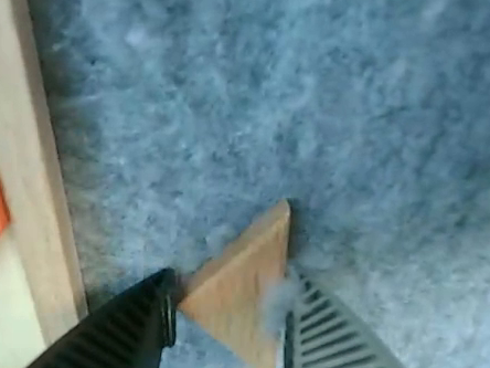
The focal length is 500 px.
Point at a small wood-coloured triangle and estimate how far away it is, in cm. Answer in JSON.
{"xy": [241, 283], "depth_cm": 11.1}
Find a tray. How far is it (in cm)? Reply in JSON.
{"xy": [9, 118], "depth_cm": 8.6}
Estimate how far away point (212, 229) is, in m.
0.111
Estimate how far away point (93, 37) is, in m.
0.088
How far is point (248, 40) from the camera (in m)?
0.090
